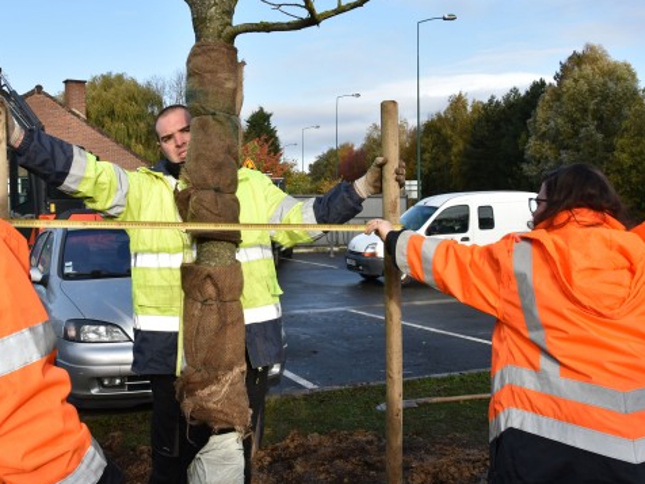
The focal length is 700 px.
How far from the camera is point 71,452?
1.51 m

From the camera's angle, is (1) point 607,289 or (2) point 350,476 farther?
(2) point 350,476

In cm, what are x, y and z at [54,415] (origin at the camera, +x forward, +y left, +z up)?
(148, 58, -38)

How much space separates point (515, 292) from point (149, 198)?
4.87 feet

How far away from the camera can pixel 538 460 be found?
2253mm

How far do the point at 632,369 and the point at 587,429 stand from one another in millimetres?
226

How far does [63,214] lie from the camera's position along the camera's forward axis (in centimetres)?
888

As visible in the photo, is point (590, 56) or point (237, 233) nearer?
point (237, 233)

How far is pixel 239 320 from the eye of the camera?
260 centimetres

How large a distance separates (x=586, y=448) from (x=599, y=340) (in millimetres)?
329

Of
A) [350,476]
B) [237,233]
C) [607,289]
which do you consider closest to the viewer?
[607,289]

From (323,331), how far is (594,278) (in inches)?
303

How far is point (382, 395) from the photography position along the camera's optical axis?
5645 millimetres

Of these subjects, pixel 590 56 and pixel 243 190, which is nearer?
pixel 243 190

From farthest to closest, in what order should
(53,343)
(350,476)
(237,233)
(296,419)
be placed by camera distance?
(296,419) > (350,476) > (237,233) > (53,343)

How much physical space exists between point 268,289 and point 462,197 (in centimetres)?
1254

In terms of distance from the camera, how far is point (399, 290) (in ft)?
10.1

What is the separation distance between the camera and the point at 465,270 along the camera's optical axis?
2477 millimetres

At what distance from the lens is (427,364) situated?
308 inches

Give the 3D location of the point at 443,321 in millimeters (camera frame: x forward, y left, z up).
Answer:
(10538, -1794, -1190)

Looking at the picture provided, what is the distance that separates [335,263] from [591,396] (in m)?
18.2

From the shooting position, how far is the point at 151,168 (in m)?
2.99

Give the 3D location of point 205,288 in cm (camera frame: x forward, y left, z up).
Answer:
(255, 43, -17)
